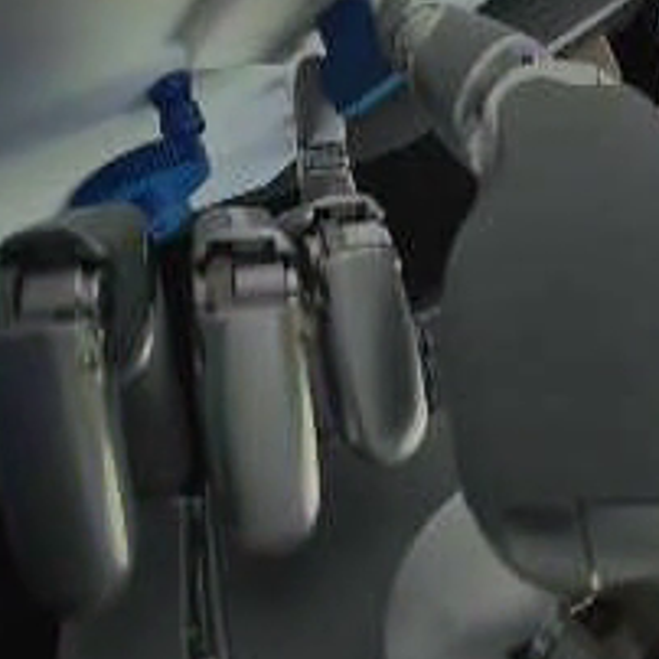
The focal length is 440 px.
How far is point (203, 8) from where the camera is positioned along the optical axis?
9.4 cm

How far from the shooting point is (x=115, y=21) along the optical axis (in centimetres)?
8.4

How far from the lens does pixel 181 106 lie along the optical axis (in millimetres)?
122

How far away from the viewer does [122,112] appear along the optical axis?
125 mm

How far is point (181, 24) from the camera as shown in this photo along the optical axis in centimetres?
9.9

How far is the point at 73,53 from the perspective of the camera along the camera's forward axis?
86 mm

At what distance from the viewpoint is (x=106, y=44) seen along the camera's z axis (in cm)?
9.0

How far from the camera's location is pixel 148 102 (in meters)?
0.128
